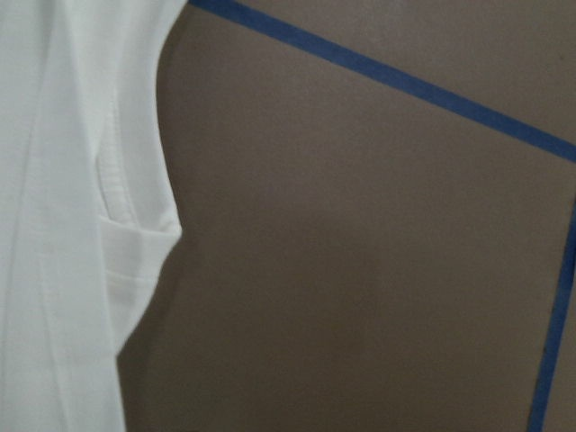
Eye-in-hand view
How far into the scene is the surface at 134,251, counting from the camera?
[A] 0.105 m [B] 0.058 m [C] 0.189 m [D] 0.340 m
[C]
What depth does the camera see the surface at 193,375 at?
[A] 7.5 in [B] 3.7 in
[A]
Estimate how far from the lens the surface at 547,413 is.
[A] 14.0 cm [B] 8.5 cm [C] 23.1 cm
[C]
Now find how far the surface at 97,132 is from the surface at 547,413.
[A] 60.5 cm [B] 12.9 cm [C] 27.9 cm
[C]
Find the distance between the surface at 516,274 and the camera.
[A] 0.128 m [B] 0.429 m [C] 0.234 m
[C]
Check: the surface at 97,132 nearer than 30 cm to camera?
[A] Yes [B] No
[A]
